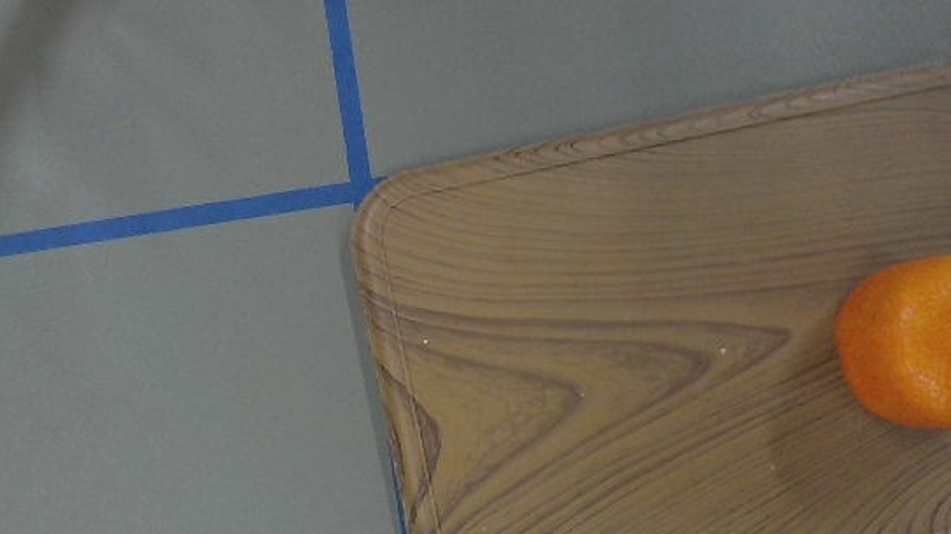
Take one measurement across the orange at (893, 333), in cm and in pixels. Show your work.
True size ~ 6.3 cm
Opposite edges: (893, 267), (893, 421)
Apparent size = 421 - 267 = 154 px
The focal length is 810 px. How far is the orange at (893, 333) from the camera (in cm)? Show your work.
Depth = focal length * true size / apparent size = 810 * 6.3 / 154 = 33.1 cm
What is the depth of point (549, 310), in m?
0.364
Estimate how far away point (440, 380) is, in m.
0.364
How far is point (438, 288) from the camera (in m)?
0.366
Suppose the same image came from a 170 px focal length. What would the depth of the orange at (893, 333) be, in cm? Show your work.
Depth = focal length * true size / apparent size = 170 * 6.3 / 154 = 7.0 cm
